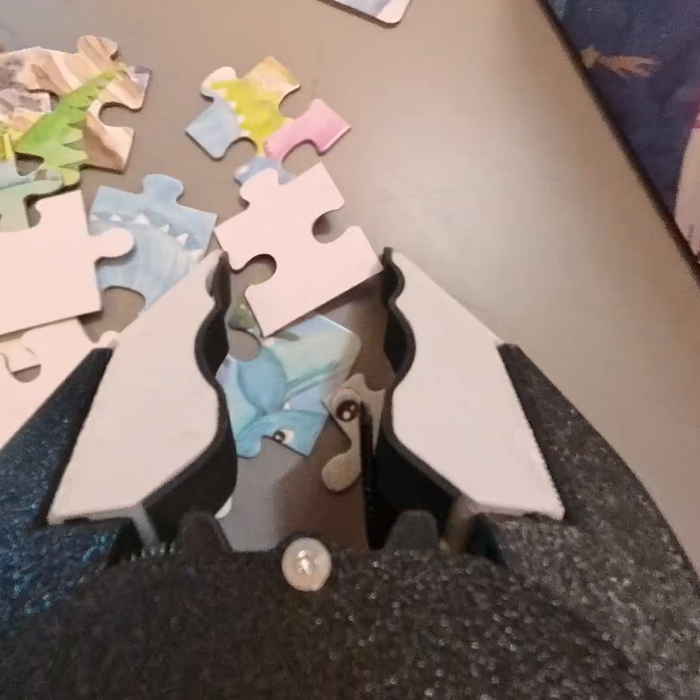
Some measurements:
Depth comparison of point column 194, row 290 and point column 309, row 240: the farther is point column 309, row 240.
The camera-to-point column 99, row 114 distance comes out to fourteen centimetres.
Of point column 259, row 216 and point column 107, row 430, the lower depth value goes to point column 107, row 430.
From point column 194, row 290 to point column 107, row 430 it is five centimetres.
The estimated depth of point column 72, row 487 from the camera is six centimetres.
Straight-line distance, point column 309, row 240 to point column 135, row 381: nine centimetres.
